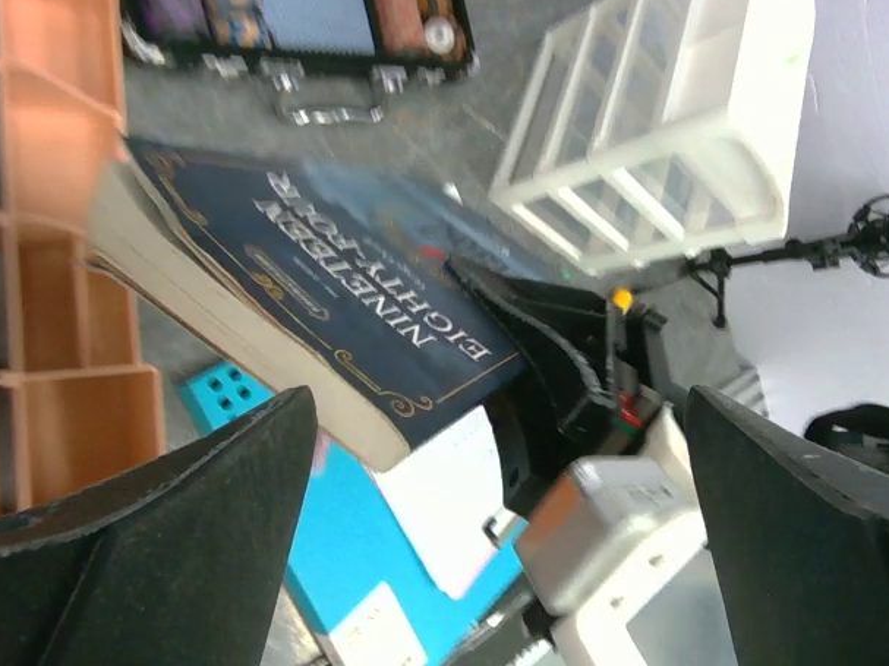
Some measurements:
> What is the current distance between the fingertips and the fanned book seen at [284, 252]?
113 millimetres
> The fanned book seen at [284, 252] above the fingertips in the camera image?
yes
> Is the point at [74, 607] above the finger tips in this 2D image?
no
